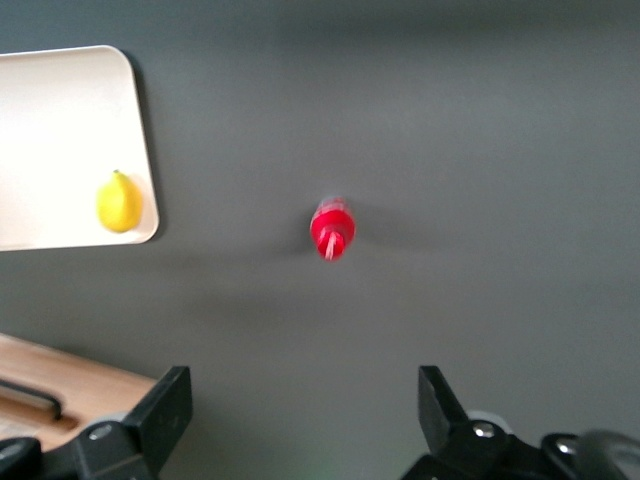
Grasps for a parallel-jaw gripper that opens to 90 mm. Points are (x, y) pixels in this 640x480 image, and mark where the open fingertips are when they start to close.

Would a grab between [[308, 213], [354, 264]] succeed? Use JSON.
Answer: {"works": true}

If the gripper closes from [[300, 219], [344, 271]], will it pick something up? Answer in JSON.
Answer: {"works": true}

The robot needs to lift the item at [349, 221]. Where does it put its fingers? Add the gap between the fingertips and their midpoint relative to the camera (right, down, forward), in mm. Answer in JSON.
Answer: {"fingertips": [[302, 234], [360, 236]], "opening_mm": 64, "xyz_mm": [8, -6, 428]}

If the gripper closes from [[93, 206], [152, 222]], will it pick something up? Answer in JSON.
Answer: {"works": true}

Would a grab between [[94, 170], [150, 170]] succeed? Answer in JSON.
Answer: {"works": false, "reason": "slips"}

